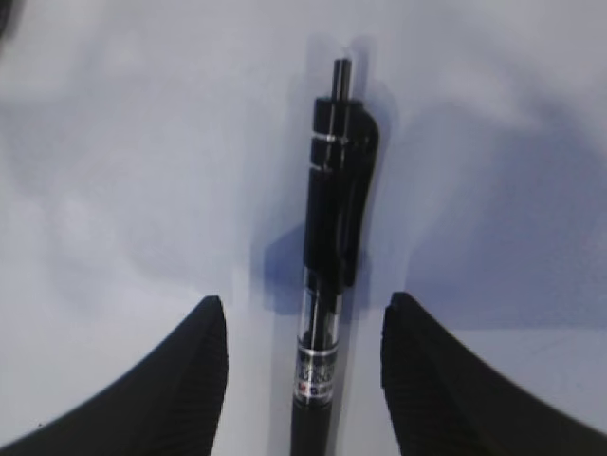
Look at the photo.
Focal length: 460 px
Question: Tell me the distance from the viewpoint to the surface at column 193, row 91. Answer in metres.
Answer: 0.119 m.

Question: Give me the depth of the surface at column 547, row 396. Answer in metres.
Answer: 0.132 m.

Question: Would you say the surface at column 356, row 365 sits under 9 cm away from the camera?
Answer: No.

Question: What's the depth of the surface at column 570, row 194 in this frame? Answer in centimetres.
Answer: 11.2 cm.

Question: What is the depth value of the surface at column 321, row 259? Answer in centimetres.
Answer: 11.7 cm.

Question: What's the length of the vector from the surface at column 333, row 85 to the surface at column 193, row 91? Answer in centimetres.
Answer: 3.6 cm.

